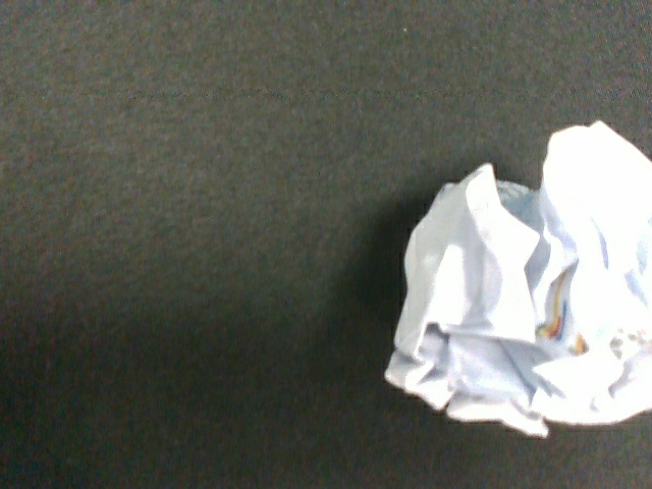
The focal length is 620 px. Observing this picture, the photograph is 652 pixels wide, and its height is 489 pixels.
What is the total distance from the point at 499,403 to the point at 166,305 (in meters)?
0.085

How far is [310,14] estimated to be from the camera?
0.522 feet

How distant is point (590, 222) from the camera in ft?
0.386

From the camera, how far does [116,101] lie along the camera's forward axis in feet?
0.523

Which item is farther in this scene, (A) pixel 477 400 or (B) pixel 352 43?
(B) pixel 352 43

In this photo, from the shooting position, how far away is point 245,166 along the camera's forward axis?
0.159 metres

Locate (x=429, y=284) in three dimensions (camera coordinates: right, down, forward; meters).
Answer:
(0.020, 0.008, 0.122)

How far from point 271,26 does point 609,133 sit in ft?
0.280

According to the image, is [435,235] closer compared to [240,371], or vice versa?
[435,235]

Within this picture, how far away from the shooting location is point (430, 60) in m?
0.159

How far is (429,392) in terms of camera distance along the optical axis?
0.124 metres

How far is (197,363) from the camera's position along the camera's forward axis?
0.522 feet

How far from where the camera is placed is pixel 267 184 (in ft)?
0.522

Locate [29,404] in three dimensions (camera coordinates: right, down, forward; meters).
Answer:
(-0.076, 0.041, 0.159)

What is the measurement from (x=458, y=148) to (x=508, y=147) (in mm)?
13

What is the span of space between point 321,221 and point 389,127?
0.098 ft

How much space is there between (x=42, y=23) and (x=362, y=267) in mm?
103

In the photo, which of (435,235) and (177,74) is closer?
(435,235)

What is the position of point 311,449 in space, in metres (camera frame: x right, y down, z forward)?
(-0.004, 0.052, 0.159)

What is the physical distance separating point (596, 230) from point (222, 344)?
0.092 m

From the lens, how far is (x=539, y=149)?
15.8 centimetres
